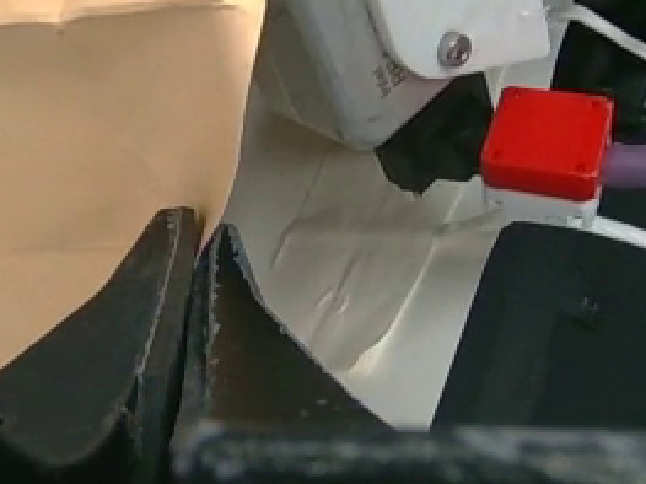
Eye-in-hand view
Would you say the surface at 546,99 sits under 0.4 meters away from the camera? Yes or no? Yes.
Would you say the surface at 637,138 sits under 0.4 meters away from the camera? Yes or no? No.
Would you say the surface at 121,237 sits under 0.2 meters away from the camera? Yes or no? Yes.
